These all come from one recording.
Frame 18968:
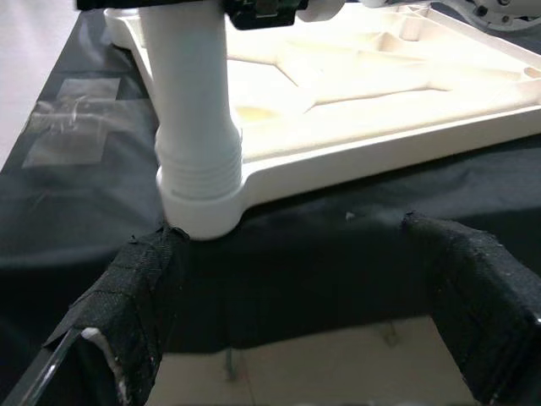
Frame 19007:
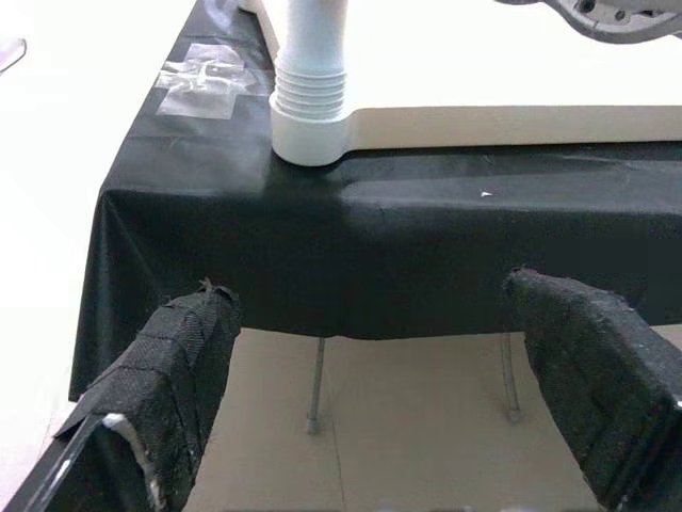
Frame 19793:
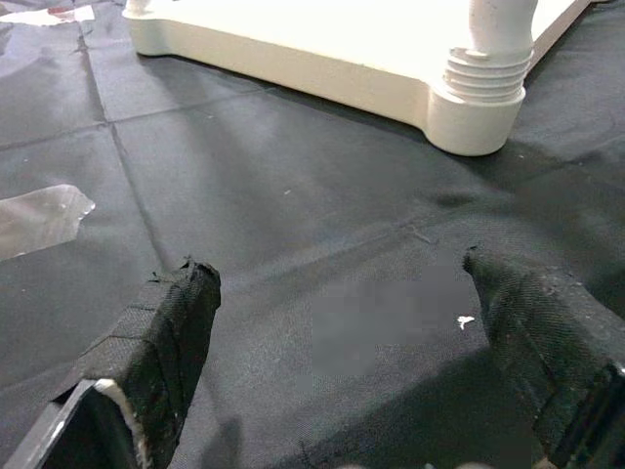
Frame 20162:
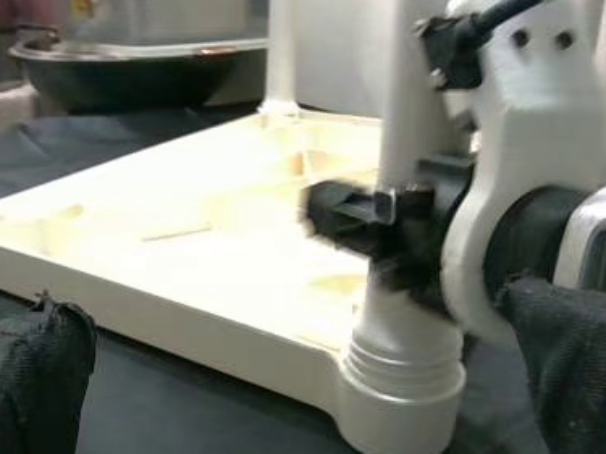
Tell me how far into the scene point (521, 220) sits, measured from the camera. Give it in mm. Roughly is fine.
186 mm

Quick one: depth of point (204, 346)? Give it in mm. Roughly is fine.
329 mm

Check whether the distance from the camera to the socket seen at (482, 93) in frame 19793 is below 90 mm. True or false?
false

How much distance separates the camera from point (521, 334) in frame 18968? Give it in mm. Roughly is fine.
61 mm

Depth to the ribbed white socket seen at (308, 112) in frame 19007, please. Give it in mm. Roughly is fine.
255 mm

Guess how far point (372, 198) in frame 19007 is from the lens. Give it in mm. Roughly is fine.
262 mm

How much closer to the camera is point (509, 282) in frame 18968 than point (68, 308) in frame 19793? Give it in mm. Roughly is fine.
103 mm

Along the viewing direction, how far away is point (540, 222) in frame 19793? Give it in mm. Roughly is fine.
203 mm

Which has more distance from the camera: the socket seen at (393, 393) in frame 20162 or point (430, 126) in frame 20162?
the socket seen at (393, 393) in frame 20162

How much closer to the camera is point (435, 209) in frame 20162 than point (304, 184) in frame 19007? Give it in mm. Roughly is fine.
57 mm

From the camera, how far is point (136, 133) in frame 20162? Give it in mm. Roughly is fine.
813 mm

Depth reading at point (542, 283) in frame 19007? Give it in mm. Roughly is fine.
94 mm

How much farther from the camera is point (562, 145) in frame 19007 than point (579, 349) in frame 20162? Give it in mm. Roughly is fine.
265 mm

